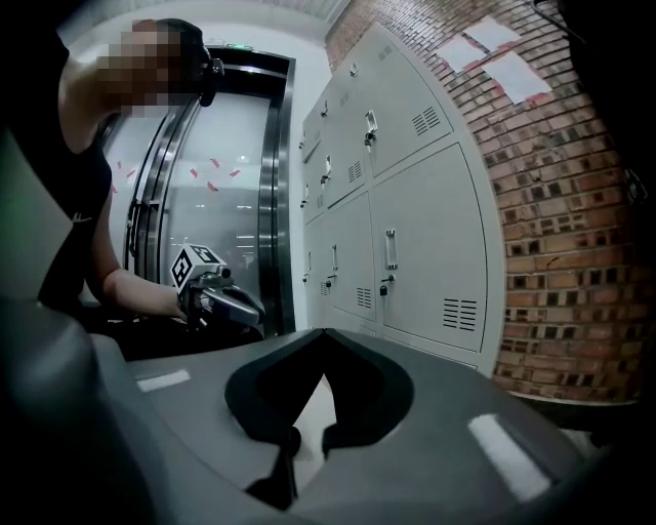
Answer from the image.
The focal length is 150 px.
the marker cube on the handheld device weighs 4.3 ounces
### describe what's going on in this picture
a person with a blurred face holds a gripper device with a black and white marker cube on it, next to a bank of grey metal lockers and a brick wall.

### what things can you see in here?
person, lockers, brick wall, glass doors, papers, grippers

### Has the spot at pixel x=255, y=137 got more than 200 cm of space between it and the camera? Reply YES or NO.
NO

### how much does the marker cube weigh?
the marker cube weighs 4.3 ounces.

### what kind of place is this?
it's an indoor space with a brick wall, metal lockers and glass doors.

